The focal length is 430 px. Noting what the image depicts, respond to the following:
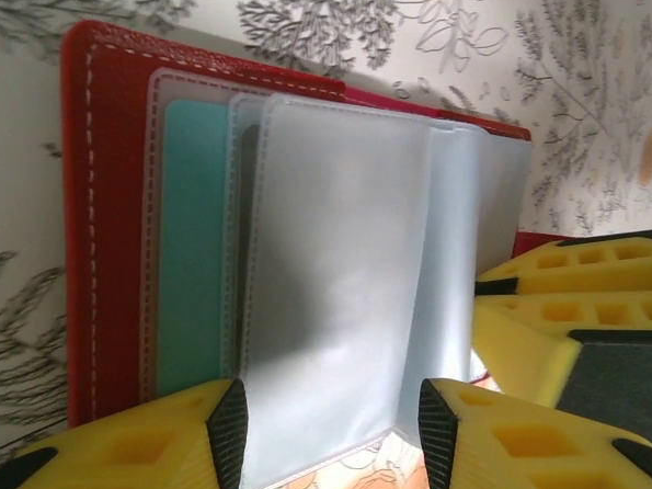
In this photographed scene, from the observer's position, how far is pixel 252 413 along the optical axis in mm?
104

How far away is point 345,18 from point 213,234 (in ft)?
0.207

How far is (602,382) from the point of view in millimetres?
107

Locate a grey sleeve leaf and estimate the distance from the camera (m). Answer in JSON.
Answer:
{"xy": [333, 274], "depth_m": 0.110}

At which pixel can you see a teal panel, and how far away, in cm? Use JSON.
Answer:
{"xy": [190, 252], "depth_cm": 8.5}

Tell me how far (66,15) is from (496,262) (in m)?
0.150

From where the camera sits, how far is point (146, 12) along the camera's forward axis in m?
0.076

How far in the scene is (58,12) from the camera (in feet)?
0.223

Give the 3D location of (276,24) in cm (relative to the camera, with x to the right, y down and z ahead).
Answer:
(-1.1, -4.8, 9.3)

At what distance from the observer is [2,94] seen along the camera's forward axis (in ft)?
0.215

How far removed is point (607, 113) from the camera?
22.4 cm

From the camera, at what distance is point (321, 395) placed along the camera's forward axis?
118 millimetres

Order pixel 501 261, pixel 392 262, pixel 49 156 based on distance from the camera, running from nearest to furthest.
pixel 49 156 < pixel 392 262 < pixel 501 261

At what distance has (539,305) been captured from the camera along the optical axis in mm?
126

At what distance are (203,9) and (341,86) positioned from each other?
3.6 centimetres

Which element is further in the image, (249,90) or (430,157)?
(430,157)

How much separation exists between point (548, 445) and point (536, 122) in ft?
0.475

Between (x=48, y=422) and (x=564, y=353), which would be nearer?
(x=48, y=422)

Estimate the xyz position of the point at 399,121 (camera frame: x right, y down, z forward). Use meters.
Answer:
(0.019, -0.032, 0.112)
